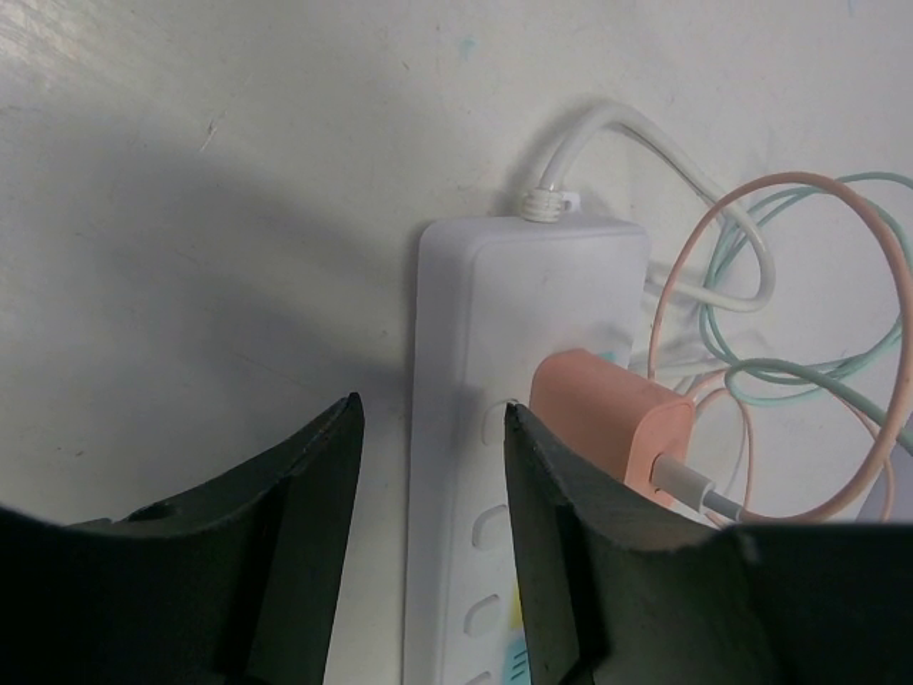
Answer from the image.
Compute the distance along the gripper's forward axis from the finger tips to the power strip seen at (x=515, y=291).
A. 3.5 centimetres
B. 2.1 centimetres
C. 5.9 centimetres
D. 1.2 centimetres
A. 3.5 centimetres
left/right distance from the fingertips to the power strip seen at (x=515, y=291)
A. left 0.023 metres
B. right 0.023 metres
B. right 0.023 metres
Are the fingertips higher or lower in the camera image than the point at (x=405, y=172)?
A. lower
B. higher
A. lower
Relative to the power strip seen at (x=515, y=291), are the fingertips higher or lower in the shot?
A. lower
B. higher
A. lower
